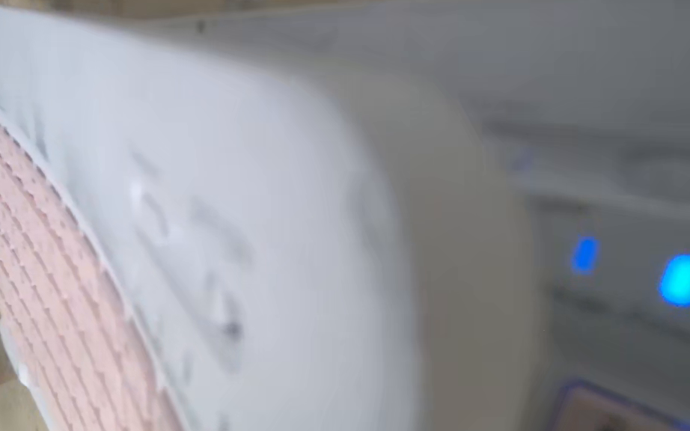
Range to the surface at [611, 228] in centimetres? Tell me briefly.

About 9.0 cm.

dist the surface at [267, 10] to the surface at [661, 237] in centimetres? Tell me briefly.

Looks like 9.2 cm.

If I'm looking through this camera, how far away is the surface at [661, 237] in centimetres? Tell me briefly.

Roughly 8.7 cm.

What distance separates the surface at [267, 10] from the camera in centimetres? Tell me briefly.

13.1 cm from the camera.

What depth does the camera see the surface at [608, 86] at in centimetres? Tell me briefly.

9.0 cm.

